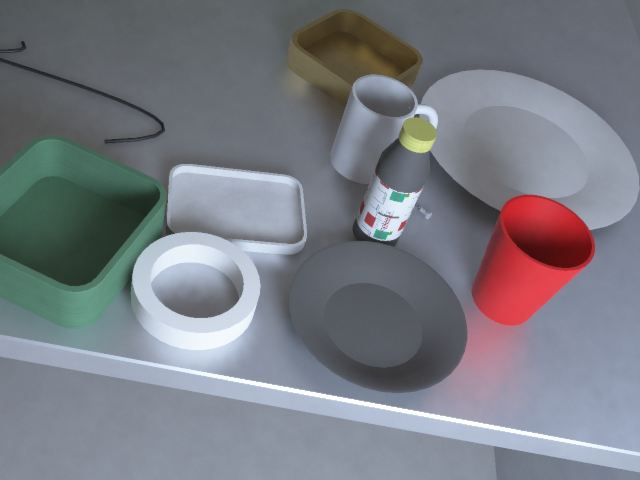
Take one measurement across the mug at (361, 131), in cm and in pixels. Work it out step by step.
Actual size ≈ 10.5 cm
Edge pixels: (330, 158), (411, 91)
Apparent size = √((411 − 330)² + (158 − 91)²) = 105 px
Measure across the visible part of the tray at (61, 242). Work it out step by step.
Actual size ≈ 14.9 cm
Edge pixels: (30, 311), (102, 154)
Apparent size = √((102 − 30)² + (311 − 154)²) = 173 px
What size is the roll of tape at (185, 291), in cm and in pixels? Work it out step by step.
Actual size ≈ 10.3 cm
Edge pixels: (131, 291), (259, 291)
Apparent size = 259 − 131 = 128 px
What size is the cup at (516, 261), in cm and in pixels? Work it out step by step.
Actual size ≈ 11.8 cm
Edge pixels: (474, 301), (571, 210)
Apparent size = √((571 − 474)² + (301 − 210)²) = 133 px
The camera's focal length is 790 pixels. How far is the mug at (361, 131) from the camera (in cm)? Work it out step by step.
Depth = focal length × actual size / apparent size = 790 × 10.5 / 105 = 79.0 cm
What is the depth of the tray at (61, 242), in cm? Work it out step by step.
Depth = focal length × actual size / apparent size = 790 × 14.9 / 173 = 68.0 cm
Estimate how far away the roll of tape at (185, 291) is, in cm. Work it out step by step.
Depth = focal length × actual size / apparent size = 790 × 10.3 / 128 = 63.6 cm
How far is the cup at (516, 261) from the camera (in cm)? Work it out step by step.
Depth = focal length × actual size / apparent size = 790 × 11.8 / 133 = 70.1 cm
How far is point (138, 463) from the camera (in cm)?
152.9
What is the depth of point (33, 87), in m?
0.78
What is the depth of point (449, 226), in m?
0.79
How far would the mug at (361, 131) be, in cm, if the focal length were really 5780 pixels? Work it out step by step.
Depth = focal length × actual size / apparent size = 5780 × 10.5 / 105 = 578.0 cm
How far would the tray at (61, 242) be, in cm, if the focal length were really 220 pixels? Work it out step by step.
Depth = focal length × actual size / apparent size = 220 × 14.9 / 173 = 18.9 cm
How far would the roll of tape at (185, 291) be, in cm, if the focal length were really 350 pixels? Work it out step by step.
Depth = focal length × actual size / apparent size = 350 × 10.3 / 128 = 28.2 cm
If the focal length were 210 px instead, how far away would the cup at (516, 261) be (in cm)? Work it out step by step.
Depth = focal length × actual size / apparent size = 210 × 11.8 / 133 = 18.6 cm
